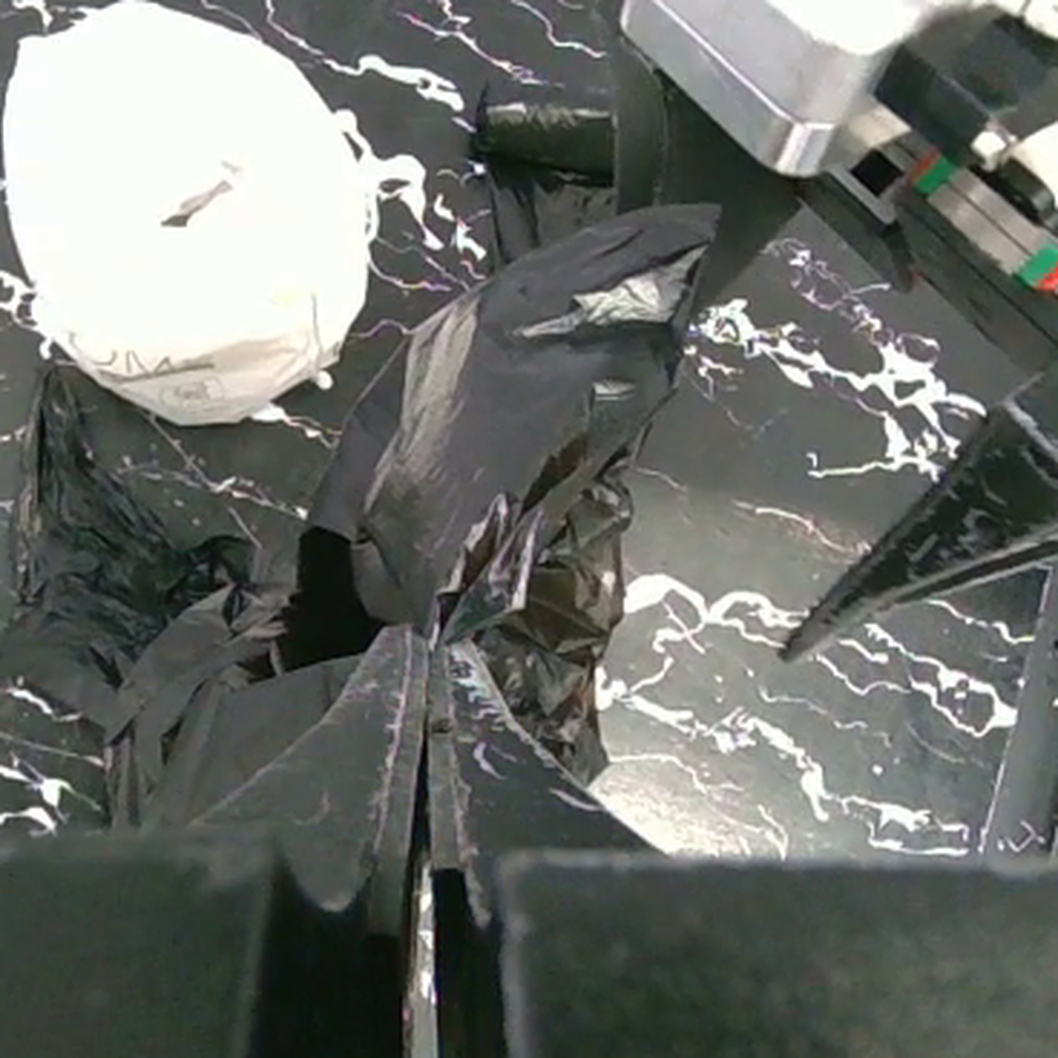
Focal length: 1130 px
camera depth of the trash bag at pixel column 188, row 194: 40.0 centimetres
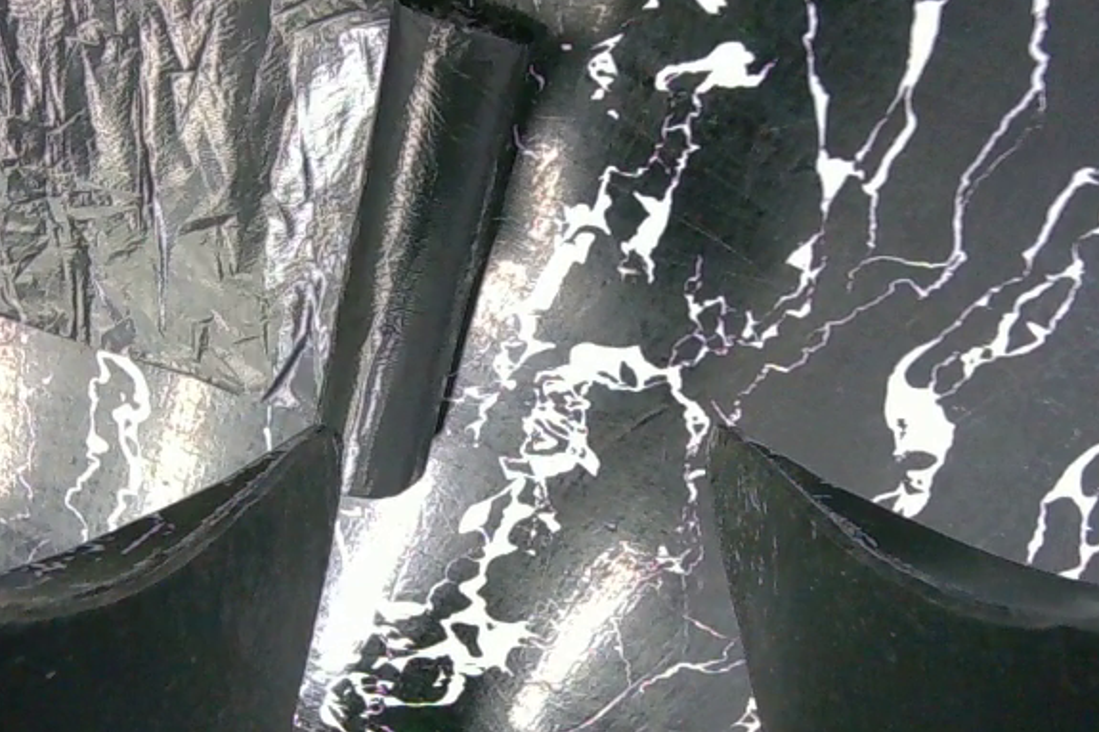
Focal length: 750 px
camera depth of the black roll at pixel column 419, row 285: 19.2 centimetres
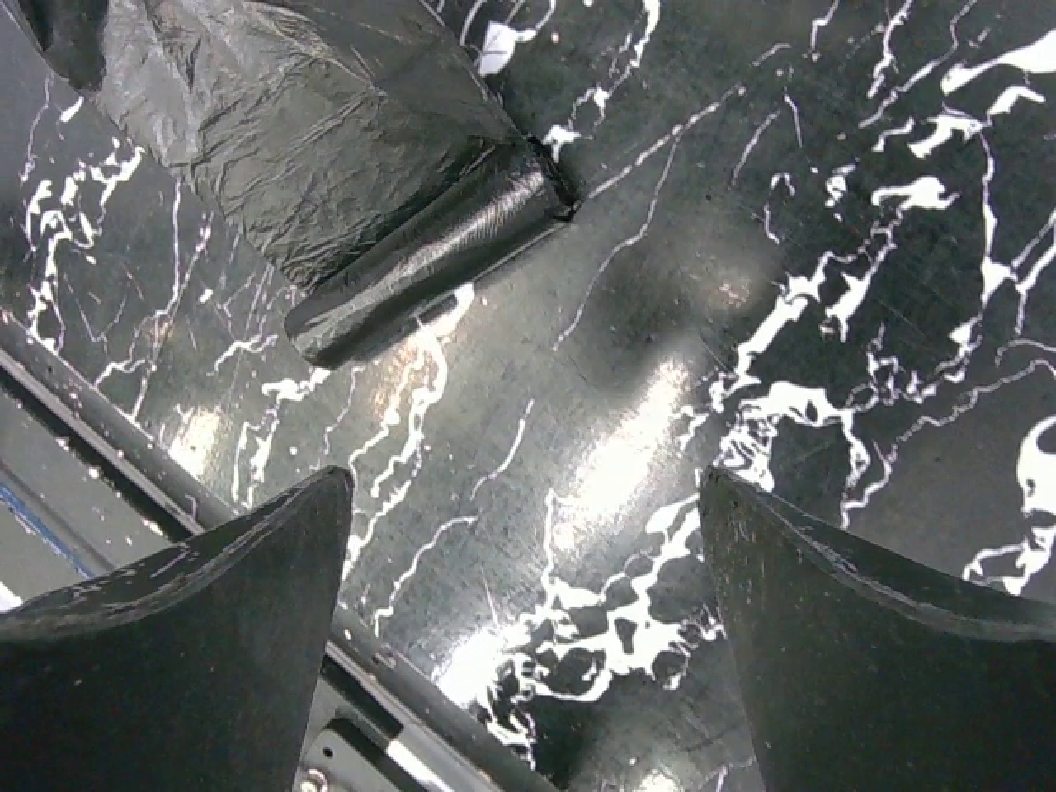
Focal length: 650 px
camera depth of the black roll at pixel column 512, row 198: 23.8 centimetres
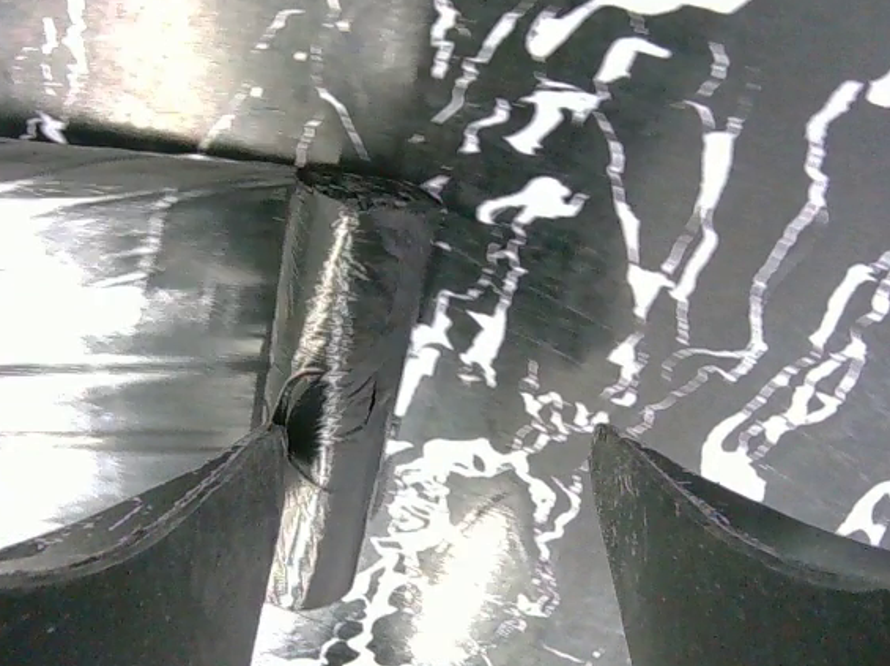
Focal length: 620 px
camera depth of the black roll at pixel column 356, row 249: 12.1 centimetres
